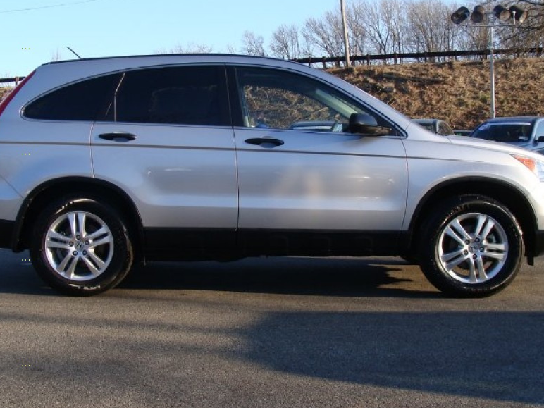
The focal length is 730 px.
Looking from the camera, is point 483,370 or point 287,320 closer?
point 483,370

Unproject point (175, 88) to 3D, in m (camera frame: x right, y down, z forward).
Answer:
(-0.82, -0.97, 6.08)

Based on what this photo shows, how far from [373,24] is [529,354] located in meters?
63.6

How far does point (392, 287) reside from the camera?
6.63 metres

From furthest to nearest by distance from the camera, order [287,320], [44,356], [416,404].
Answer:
[287,320] → [44,356] → [416,404]

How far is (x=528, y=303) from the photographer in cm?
601

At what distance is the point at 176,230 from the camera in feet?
19.5

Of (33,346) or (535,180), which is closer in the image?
(33,346)

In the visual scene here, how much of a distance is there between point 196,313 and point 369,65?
3850cm

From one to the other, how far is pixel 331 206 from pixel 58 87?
2.51m

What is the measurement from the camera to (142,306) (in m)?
5.94

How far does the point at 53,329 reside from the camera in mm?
5229

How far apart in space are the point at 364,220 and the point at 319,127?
2.81 feet

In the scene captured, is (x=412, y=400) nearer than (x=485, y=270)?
Yes

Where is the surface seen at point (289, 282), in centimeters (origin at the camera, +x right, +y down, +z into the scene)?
(17, 73, 681)

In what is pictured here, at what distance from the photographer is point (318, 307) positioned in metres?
5.87

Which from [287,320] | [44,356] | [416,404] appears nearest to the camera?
[416,404]

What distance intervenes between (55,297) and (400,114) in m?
3.34

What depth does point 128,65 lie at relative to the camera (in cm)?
614

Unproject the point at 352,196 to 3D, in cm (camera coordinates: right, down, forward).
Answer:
(65, -6, 590)

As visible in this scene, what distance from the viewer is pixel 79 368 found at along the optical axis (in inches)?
174

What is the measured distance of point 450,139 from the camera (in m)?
6.11

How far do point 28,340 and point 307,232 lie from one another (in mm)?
2277
